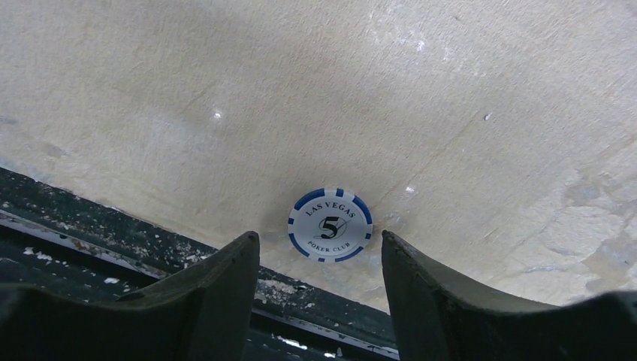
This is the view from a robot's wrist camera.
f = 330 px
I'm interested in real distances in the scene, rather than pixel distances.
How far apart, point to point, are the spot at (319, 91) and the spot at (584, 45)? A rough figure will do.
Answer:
~10 centimetres.
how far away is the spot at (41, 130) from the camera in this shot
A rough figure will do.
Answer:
~14 centimetres.
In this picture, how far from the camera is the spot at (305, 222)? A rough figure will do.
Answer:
~16 centimetres.
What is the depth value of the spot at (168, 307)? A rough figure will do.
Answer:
~6 centimetres.
